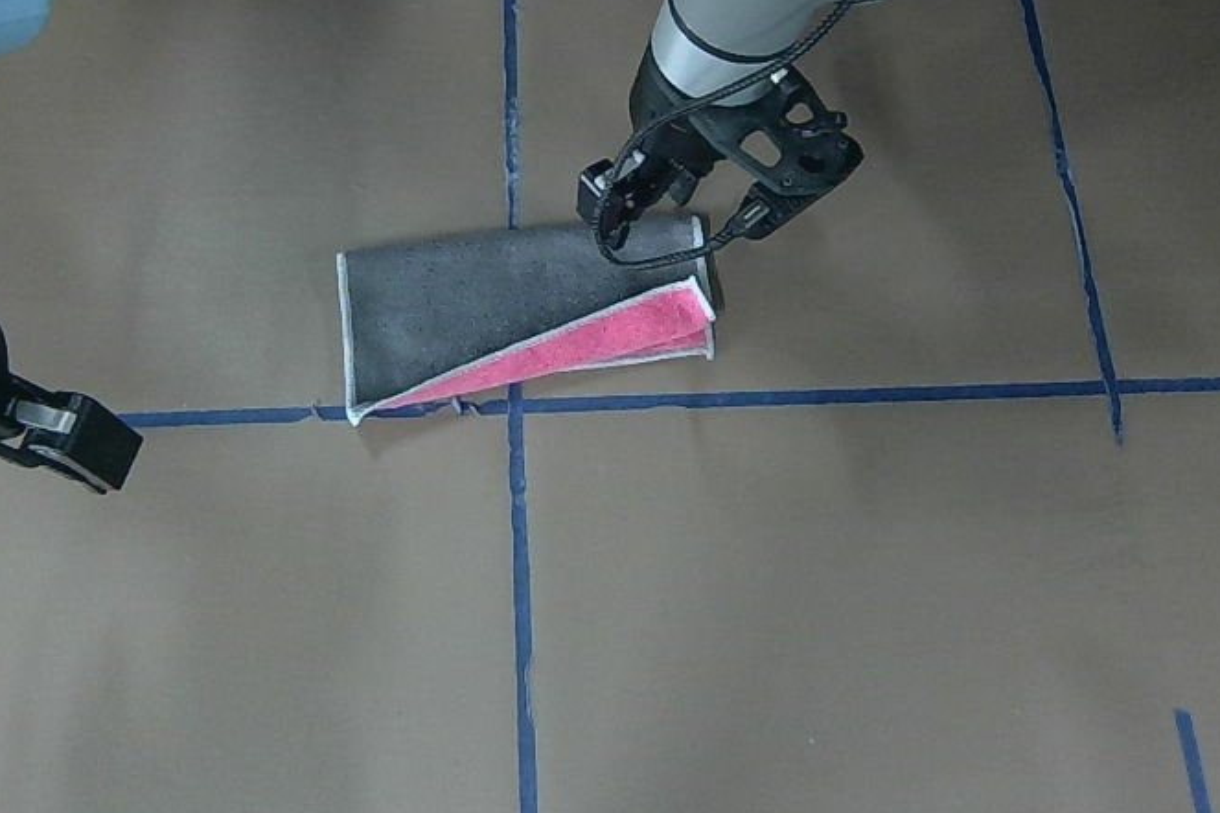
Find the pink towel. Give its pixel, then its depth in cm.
(433, 319), 85.0 cm
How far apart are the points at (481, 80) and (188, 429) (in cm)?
32.0
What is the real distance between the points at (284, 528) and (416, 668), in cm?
12.0
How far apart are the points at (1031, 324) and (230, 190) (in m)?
0.564
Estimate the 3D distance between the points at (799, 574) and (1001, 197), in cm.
31.5
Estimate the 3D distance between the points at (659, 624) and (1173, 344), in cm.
40.5
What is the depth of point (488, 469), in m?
0.817
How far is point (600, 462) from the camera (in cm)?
81.5
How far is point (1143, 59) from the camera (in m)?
0.968
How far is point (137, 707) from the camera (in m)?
0.750
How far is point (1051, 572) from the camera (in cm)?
80.7
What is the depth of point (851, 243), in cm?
89.1
